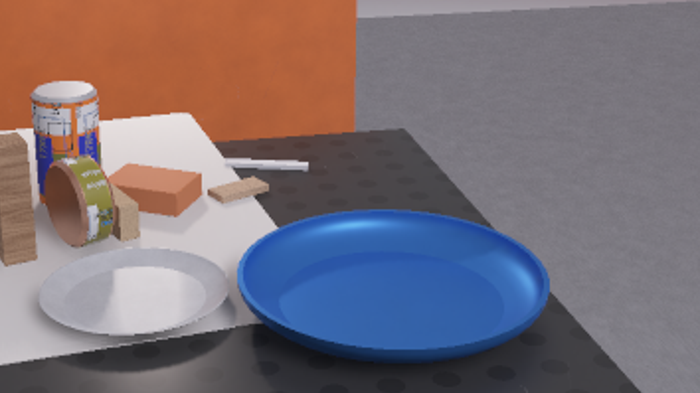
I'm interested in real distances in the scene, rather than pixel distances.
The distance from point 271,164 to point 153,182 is 16.1 cm.
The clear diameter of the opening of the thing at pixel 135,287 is 16.1 cm.
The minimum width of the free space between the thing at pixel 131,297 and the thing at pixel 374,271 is 1.2 cm.
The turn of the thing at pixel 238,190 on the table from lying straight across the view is 39 deg.
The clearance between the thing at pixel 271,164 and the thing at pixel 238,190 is 4.5 cm.
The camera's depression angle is 23 deg.
